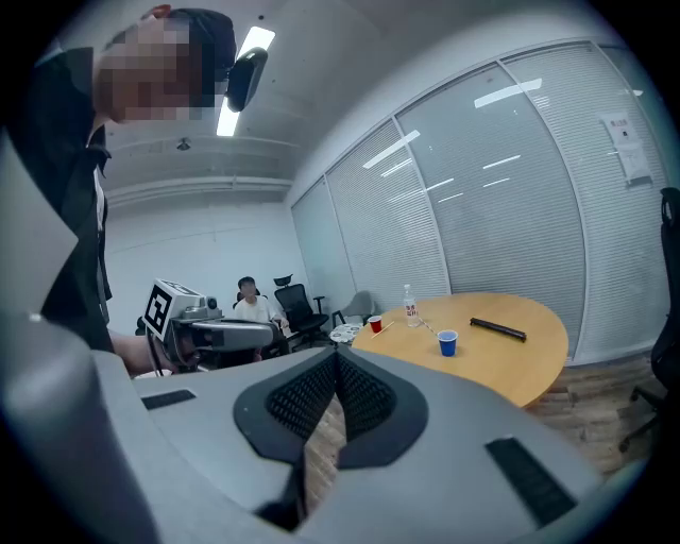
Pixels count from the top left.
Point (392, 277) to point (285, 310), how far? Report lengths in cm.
149.0 cm

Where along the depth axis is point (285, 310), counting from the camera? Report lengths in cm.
213.2 cm

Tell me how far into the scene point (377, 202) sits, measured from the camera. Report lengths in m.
1.524 m

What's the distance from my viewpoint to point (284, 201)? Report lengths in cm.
289.8 cm

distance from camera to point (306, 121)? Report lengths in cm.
203.0 cm

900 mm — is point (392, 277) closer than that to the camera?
no

